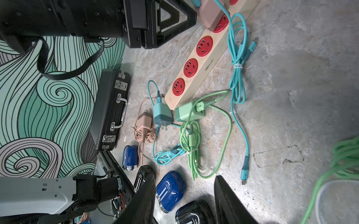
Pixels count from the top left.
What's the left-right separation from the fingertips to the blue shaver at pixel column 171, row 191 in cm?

left 2.4

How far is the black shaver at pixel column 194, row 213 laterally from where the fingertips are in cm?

right 1.8

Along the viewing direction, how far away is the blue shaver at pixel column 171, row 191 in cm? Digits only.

24.9

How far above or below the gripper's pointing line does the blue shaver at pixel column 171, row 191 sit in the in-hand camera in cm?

down 15.7

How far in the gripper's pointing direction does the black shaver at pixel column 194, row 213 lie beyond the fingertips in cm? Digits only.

5.2

